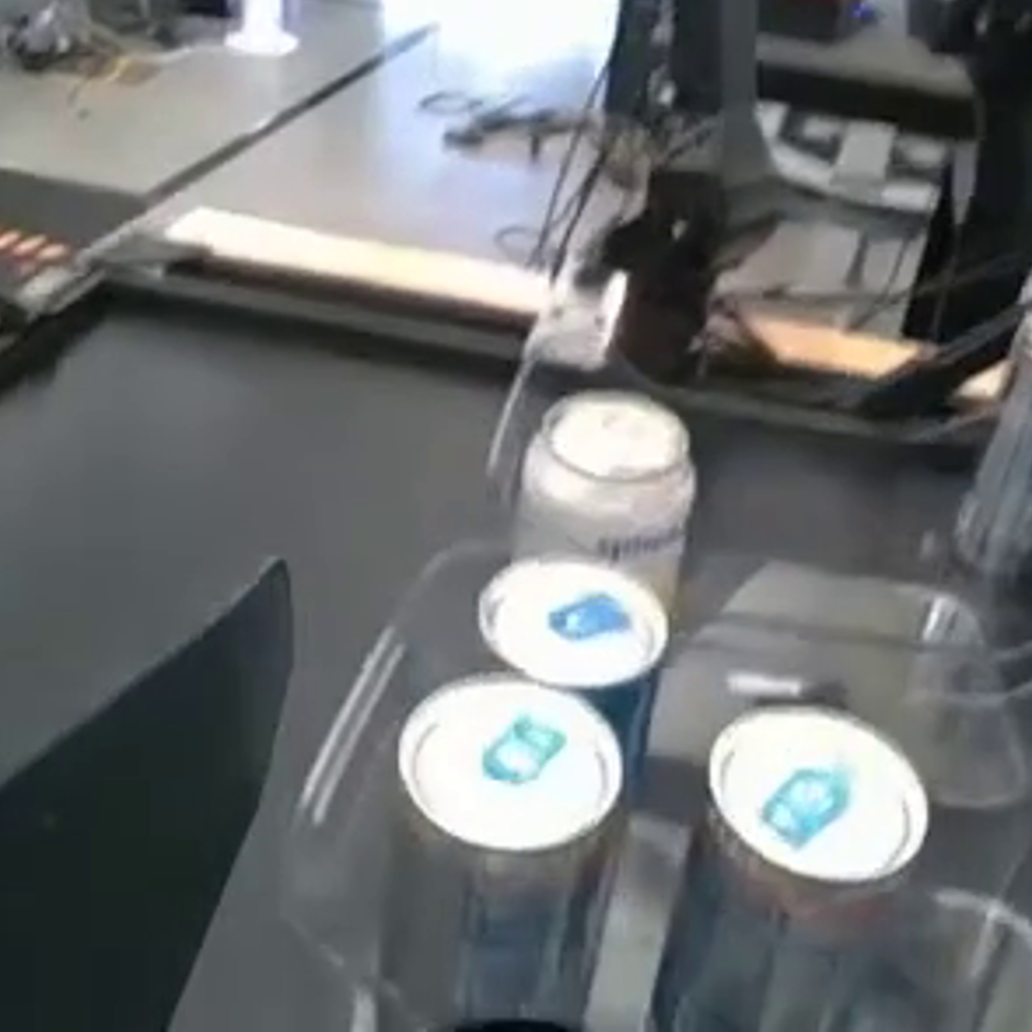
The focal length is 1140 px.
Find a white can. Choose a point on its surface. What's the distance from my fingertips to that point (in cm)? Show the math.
Where the fingertips would meet: at (709, 613), depth ≈ 11.0 cm
White can: at (606, 491), depth ≈ 41.0 cm
Forward = object depth - fingertip depth = 41.0 - 11.0 = 30.0 cm
Right of the fingertips ≈ -0.9 cm
Down from the fingertips ≈ 0.8 cm
Distance = √(forward² + right² + down²) = √(30.0² + (-0.9)² + 0.8²) = 30.0 cm
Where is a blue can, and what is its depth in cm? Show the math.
Pixel: (575, 627)
Edge pixels: (511, 565), (654, 700)
Apparent span = √((654 - 511)² + (700 - 565)²) = 197 px
Physical span ≈ 5.6 cm
Depth = focal length · physical span / apparent span = 1140 · 5.6 / 197 = 32.4 cm
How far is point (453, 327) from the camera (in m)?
0.783
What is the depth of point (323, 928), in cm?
37.8
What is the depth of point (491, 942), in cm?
25.9
